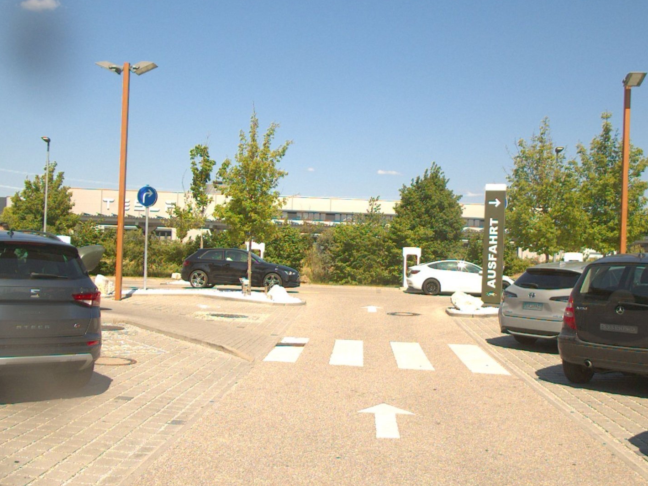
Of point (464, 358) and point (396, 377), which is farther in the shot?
point (464, 358)

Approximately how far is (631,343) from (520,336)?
15.8 ft

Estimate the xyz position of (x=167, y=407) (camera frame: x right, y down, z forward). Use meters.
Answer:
(-1.58, 1.58, 7.40)

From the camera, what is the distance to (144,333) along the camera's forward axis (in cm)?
1280

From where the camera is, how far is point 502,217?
18995 mm

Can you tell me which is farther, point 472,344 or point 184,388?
point 472,344

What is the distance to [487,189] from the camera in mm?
19131

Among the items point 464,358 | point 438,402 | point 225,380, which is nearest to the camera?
point 438,402

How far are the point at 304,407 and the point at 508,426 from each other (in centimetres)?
202

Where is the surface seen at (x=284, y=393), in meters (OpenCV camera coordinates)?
(-0.43, 1.59, 8.15)

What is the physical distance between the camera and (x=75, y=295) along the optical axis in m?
7.22

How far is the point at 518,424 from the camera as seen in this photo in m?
6.83

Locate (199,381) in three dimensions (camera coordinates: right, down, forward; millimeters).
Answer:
(-1528, 1615, 8994)

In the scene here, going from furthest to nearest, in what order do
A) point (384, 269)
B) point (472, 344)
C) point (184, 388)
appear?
point (384, 269), point (472, 344), point (184, 388)

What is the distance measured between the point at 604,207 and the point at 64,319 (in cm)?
1661

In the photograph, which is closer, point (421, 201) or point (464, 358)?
point (464, 358)

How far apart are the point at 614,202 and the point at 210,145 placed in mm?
19330

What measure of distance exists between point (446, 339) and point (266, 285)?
9215 millimetres

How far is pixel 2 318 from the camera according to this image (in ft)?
21.9

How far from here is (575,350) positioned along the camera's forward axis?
8.84m

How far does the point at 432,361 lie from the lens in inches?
421

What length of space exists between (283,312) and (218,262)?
8.30 meters

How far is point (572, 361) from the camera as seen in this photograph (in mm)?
9172
